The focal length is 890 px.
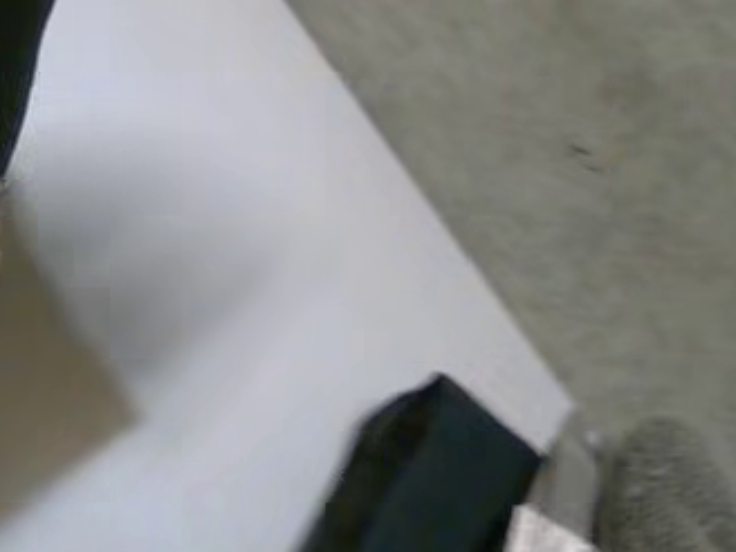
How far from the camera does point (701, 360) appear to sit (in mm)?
621

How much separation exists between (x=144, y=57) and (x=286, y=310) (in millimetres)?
130

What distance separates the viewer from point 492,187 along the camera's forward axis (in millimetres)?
612

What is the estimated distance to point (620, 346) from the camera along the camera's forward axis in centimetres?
63.2

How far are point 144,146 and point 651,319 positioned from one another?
39.8 centimetres

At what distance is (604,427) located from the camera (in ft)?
2.161

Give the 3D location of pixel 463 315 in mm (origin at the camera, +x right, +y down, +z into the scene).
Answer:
(61, 24, 562)

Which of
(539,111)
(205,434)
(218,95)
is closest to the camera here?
(205,434)

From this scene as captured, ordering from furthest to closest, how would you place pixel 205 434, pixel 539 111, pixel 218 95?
pixel 539 111 → pixel 218 95 → pixel 205 434

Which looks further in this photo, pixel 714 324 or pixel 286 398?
pixel 714 324

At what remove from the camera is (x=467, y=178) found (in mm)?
614

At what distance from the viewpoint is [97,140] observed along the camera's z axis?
0.337 metres

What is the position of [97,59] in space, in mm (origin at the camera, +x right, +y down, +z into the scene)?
(-110, -89, 365)

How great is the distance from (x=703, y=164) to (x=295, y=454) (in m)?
0.369

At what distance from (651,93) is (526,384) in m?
0.211

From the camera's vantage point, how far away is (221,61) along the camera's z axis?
46.3cm

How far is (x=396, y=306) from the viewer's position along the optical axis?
483mm

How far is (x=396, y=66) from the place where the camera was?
597 mm

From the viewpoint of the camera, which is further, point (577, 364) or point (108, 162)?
point (577, 364)

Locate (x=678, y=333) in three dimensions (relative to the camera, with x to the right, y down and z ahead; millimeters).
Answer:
(221, 41, 618)

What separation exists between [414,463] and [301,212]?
17.9cm

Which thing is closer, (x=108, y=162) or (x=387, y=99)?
(x=108, y=162)

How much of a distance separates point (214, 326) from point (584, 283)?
0.354 metres
